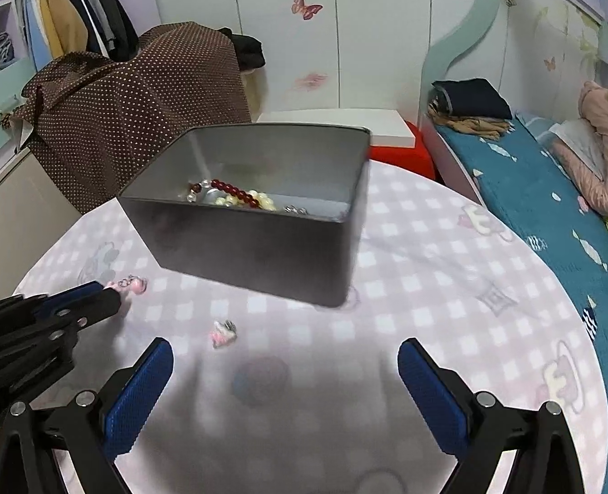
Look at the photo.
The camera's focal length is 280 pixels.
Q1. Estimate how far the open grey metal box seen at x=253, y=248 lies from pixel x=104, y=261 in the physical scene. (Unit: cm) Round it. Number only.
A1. 16

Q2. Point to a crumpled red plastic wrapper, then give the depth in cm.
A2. Crumpled red plastic wrapper not found

